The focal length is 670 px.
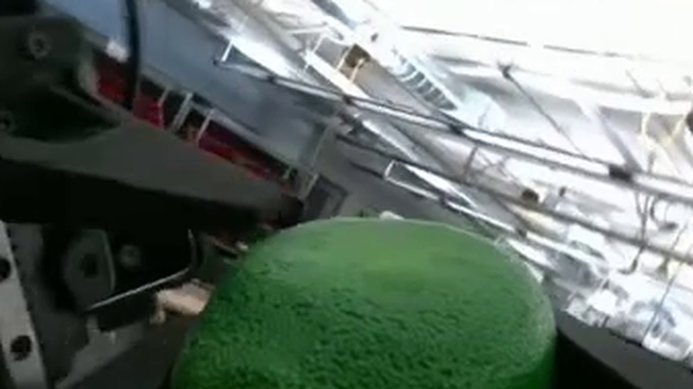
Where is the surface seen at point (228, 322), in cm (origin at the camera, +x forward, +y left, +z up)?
(8.5, 1.5, -1.7)

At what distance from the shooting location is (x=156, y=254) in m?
0.195

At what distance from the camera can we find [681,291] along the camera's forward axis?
483.9 centimetres

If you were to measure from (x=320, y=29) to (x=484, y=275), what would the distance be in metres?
5.219

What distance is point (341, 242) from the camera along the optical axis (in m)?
0.093

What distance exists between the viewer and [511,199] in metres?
5.592

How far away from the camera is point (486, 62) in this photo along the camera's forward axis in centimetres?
489.0

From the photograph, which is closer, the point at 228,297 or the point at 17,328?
the point at 228,297

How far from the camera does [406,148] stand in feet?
18.394

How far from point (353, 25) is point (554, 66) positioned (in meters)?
1.469

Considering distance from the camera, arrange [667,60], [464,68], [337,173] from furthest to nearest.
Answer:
[337,173]
[464,68]
[667,60]

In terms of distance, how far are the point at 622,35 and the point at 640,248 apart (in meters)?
1.855

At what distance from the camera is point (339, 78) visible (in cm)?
527.4

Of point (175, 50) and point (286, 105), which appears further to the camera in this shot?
point (286, 105)

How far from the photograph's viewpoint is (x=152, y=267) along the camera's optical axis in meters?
0.194

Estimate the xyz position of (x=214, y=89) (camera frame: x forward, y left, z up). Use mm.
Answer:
(5074, 1027, 807)

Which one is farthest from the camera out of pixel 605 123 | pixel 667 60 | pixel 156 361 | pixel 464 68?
pixel 464 68

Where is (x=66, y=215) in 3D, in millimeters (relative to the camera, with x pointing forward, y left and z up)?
(104, 46, -3)

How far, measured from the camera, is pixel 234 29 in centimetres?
498.7

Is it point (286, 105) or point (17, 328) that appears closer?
point (17, 328)

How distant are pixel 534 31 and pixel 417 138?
58.47 inches

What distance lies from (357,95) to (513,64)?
48.49 inches

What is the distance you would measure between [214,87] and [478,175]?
89.56 inches
